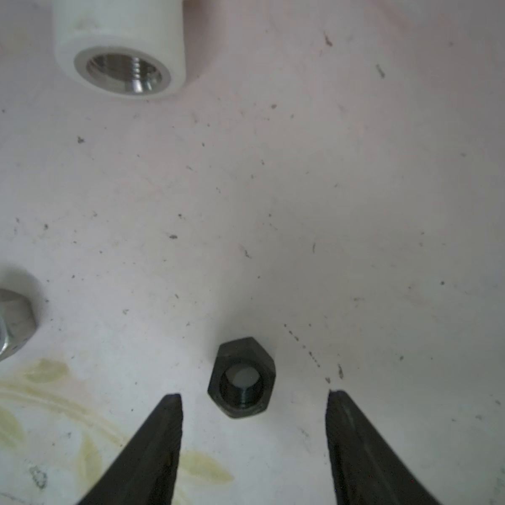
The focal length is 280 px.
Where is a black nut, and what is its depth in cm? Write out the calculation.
Position in the image: (243, 376)
Edge pixels: (213, 370), (273, 385)
Apparent size = √((273 - 213)² + (385 - 370)²) = 62 px
Actual size ≈ 2.4 cm
Distance from the camera = focal length · actual size / apparent size = 280 · 2.4 / 62 = 10.8 cm
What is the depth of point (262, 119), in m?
0.114
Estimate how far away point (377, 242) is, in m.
0.116
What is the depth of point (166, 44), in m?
0.089
